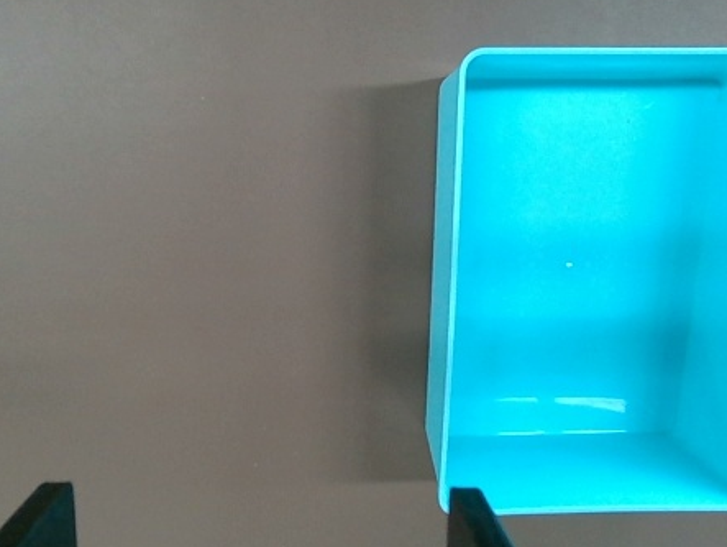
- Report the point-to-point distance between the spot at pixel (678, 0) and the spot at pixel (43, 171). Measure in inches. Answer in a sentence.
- The distance is about 19.9 inches.
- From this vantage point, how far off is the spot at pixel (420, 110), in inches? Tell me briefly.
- Estimated at 19.5 inches.
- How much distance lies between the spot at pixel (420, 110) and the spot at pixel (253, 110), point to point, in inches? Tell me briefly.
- About 5.1 inches.
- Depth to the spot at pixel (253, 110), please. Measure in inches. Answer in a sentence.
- Its depth is about 19.0 inches.
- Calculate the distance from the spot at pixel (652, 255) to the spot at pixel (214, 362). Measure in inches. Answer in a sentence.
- The distance is about 14.6 inches.
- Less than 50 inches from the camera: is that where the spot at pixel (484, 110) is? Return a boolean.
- True
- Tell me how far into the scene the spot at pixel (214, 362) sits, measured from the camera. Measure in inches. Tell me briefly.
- Somewhere near 20.7 inches.
